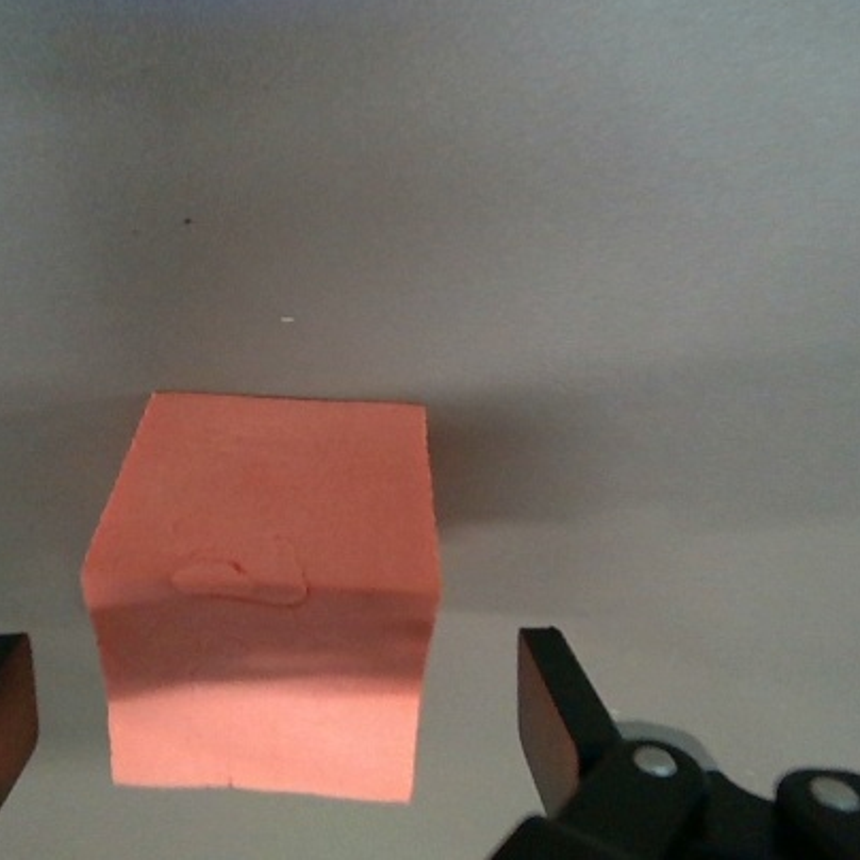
- claw tip to the orange block near column 267, row 584 distance: 3 cm
